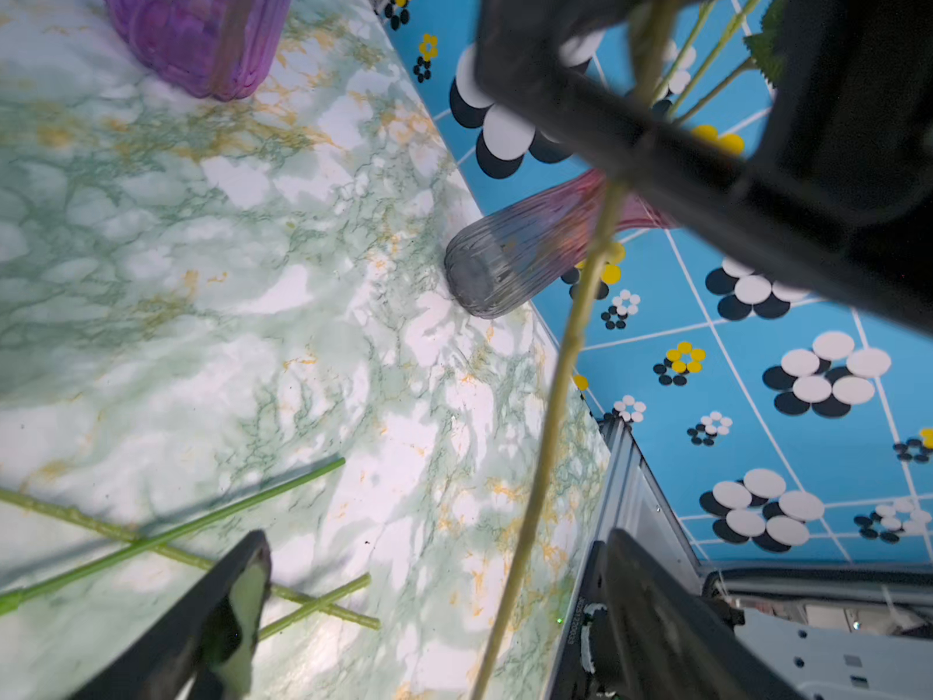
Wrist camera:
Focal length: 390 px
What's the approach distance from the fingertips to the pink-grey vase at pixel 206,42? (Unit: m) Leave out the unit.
0.264
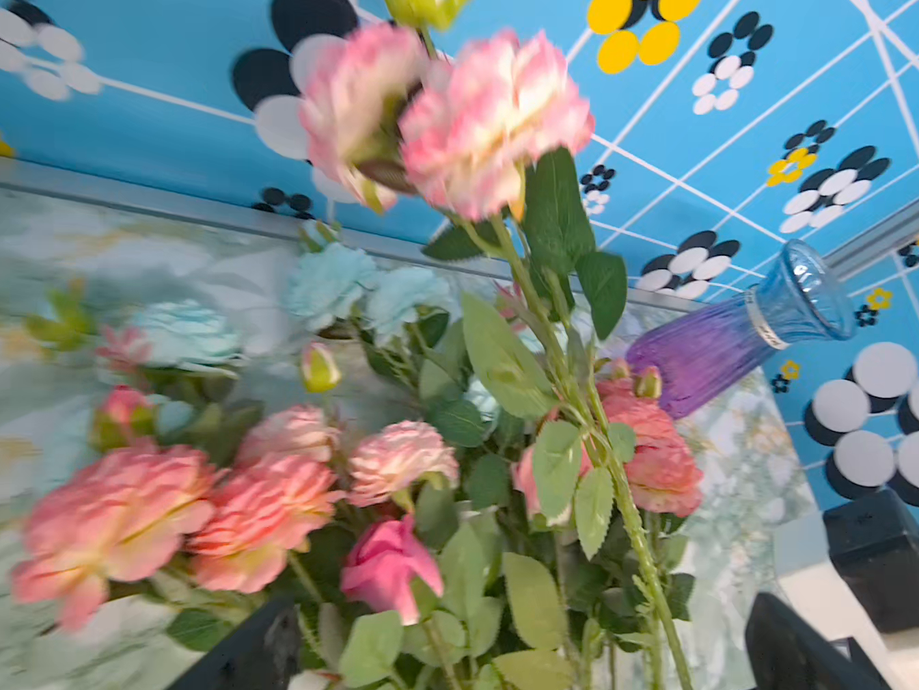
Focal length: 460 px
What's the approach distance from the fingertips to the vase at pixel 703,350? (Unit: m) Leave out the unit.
0.373
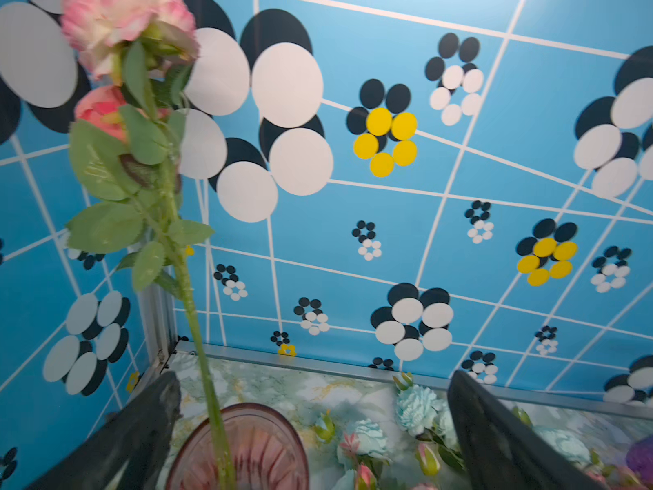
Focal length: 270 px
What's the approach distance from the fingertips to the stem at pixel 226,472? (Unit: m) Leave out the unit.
0.051
